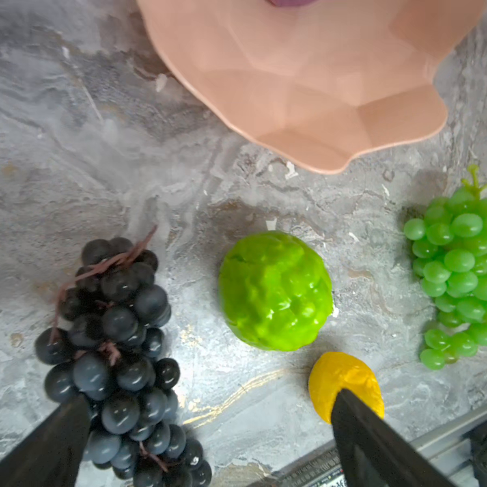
Which of the bumpy lime-green fruit near (275,279) and the salmon-pink fruit bowl near (315,78) is the camera farther from?
(1) the bumpy lime-green fruit
(2) the salmon-pink fruit bowl
2
Would the bumpy lime-green fruit near (275,279) make it through a 40 mm-wide passage?
(1) No
(2) Yes
1
Distance from the salmon-pink fruit bowl near (315,78) to the yellow fruit near (340,372)?
(1) 213 mm
(2) 364 mm
1
